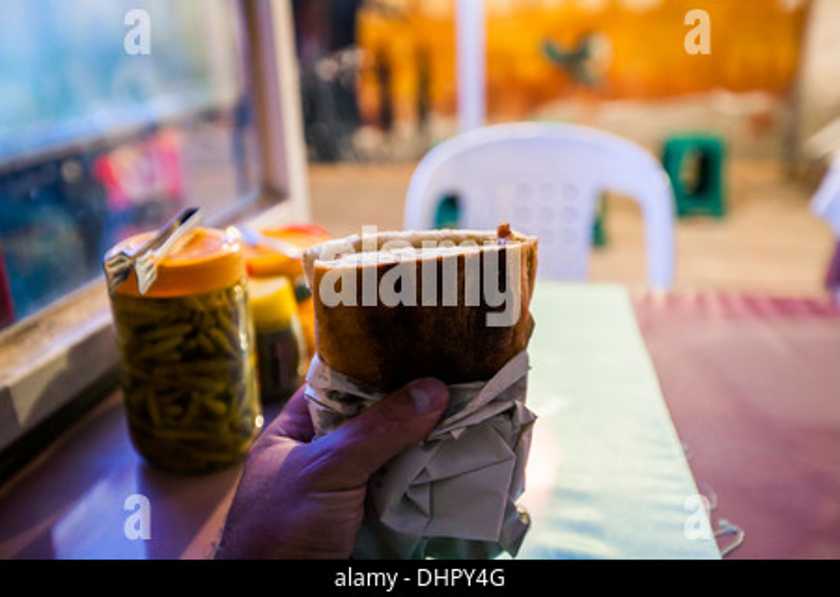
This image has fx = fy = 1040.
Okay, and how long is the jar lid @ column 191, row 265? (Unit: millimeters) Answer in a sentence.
The estimate for the length of the jar lid @ column 191, row 265 is 90 millimeters.
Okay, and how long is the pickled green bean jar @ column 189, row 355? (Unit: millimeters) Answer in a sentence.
The estimate for the length of the pickled green bean jar @ column 189, row 355 is 163 millimeters.
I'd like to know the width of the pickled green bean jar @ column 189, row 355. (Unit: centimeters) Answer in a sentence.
The pickled green bean jar @ column 189, row 355 measures 9.5 centimeters across.
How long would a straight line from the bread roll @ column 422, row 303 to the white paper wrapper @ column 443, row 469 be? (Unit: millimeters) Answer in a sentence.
The Euclidean distance from the bread roll @ column 422, row 303 to the white paper wrapper @ column 443, row 469 measures 98 millimeters.
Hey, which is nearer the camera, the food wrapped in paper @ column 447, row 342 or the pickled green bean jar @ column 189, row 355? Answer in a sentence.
Comparing the food wrapped in paper @ column 447, row 342 with the pickled green bean jar @ column 189, row 355, the nearer to the camera is the food wrapped in paper.
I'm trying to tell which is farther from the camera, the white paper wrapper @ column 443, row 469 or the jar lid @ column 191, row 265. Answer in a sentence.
Of the white paper wrapper @ column 443, row 469 and the jar lid @ column 191, row 265, the one with the larger depth is the jar lid.
